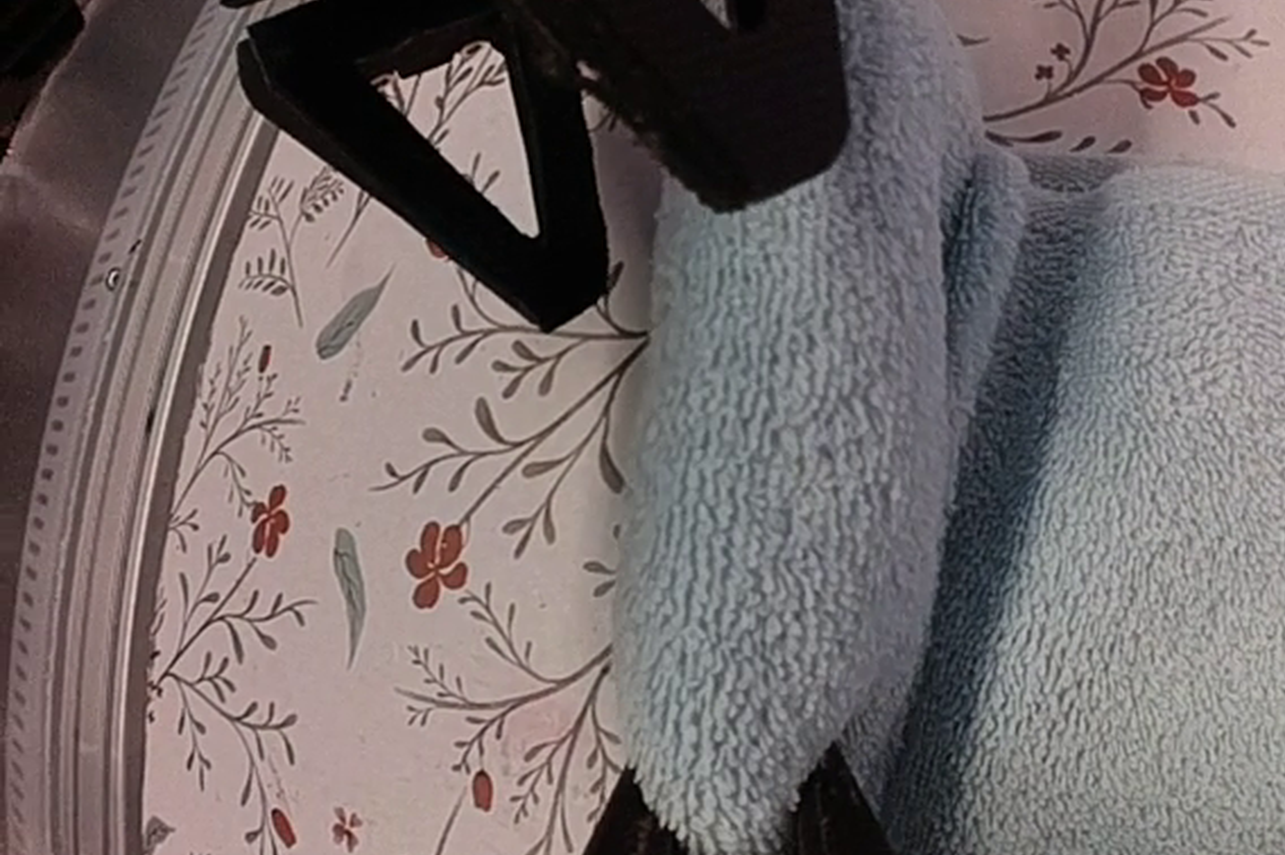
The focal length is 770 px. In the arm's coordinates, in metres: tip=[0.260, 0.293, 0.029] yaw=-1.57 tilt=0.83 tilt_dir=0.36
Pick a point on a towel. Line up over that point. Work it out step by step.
Towel: at (1037, 462)
Going straight down, the gripper lands at: (737, 772)
Gap right in the image ≈ 0.041 m
Gap up in the image ≈ 0.041 m
Image right, in the arm's axes = (cos(yaw), sin(yaw)) = (cos(-1.57), sin(-1.57)) = (0.001, -1.000)
Image up, in the arm's axes = (-sin(yaw), cos(yaw)) = (1.000, 0.001)
Move = gap right × image right + gap up × image up = 0.041 × (0.001, -1.000) + 0.041 × (1.000, 0.001) = (0.041, -0.041) m
New position = tip + move = (0.260, 0.293) + (0.041, -0.041) = (0.301, 0.252) m
Distance to move = √(0.041² + (-0.041)²) = 0.058 m
Lined up before the move (within 0.02 m)? 0.058 ≥ 0.02, so no
